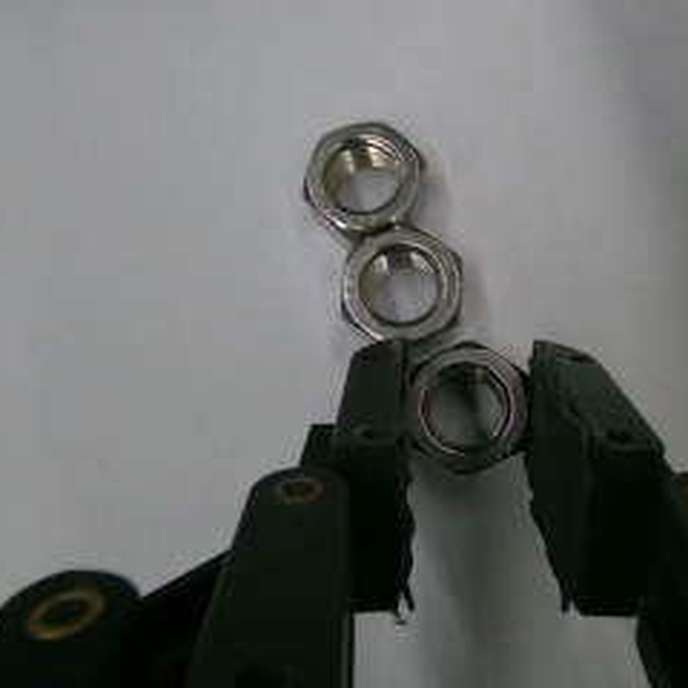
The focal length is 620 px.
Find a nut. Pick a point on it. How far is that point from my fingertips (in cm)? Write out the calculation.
Where the fingertips would meet: pixel (455, 392), depth ≈ 11.2 cm
Nut: pixel (362, 147), depth ≈ 11.8 cm
Forward = object depth - fingertip depth = 11.8 - 11.2 = 0.6 cm
Right of the fingertips ≈ -1.7 cm
Down from the fingertips ≈ -4.6 cm
Total distance = √(forward² + right² + down²) = √(0.6² + (-1.7)² + (-4.6)²) = 4.9 cm
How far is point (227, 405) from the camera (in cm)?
11.5
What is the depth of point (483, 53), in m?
0.126
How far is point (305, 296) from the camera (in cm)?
11.8
